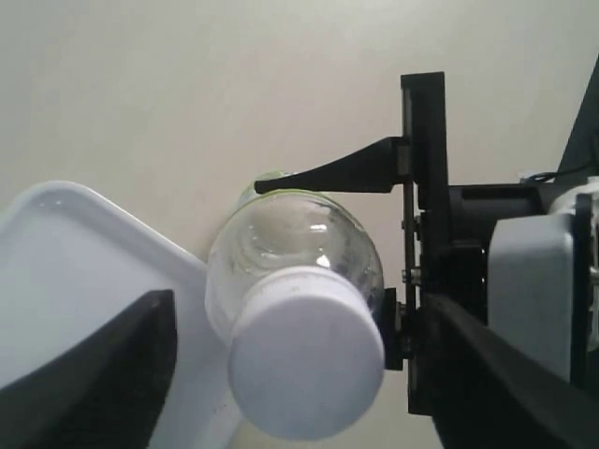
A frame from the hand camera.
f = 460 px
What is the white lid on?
The white lid is on the clear container.
Point (447, 221) — depth (cm)?
Roughly 19.9 centimetres.
Find the depth of the cap at (307, 354). (in cm)
Roughly 10.4 centimetres.
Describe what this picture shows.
A clear container with a round white lid is seen from above, with a black and white robot gripper at the right, a white tray at the left and blurry dark fingers close to the camera.
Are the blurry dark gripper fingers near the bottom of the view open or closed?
They are open, with a wide gap between them.
